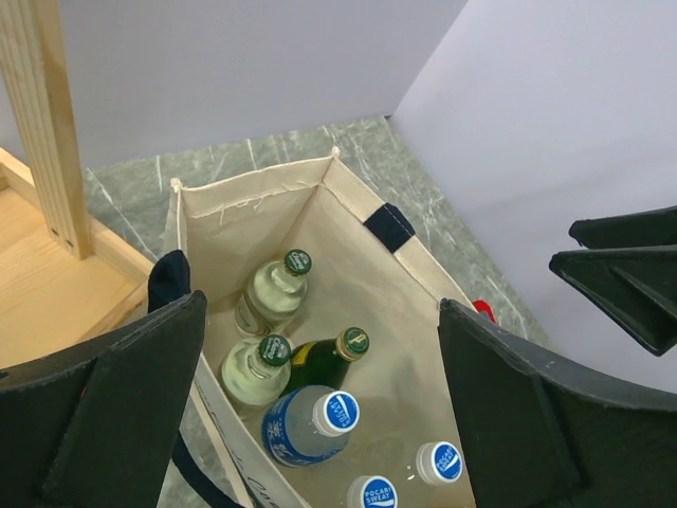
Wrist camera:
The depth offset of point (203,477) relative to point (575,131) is -32.1cm.
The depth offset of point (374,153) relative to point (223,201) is 47.7cm.
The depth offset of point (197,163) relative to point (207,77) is 8.4cm.
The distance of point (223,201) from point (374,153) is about 52.7cm.
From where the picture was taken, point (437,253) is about 73.2cm away.
